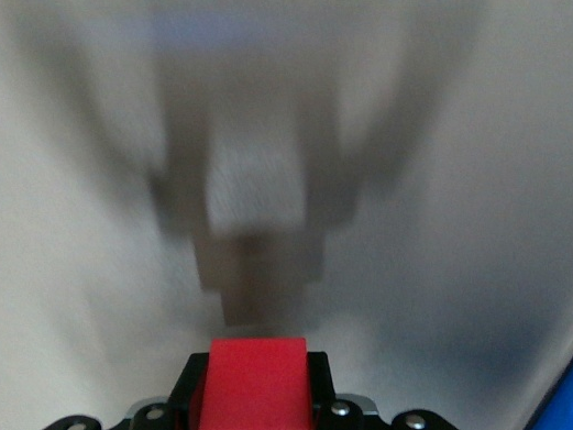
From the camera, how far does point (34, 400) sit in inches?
8.66

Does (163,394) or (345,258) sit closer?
(345,258)

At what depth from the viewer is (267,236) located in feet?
0.576

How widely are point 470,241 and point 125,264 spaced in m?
0.149

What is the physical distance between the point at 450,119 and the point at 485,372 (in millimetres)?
171

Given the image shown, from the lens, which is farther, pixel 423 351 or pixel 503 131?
pixel 423 351

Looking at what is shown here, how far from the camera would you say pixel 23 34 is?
12.4 cm

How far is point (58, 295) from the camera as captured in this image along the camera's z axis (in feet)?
0.595

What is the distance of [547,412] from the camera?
0.901 feet

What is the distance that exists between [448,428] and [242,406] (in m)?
0.065

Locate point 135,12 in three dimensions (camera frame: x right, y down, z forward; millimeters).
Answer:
(-44, -59, 124)

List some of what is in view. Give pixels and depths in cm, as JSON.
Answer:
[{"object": "red cube", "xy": [257, 405], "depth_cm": 13.9}]

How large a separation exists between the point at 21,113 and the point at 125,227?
5.3cm

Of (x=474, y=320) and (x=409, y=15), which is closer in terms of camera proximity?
(x=409, y=15)

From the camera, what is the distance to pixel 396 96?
14.7 cm

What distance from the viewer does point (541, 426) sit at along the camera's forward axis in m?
0.281

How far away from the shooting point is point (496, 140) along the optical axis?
0.161 meters

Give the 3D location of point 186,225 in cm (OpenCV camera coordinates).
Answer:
(-4.0, 0.4, 16.8)
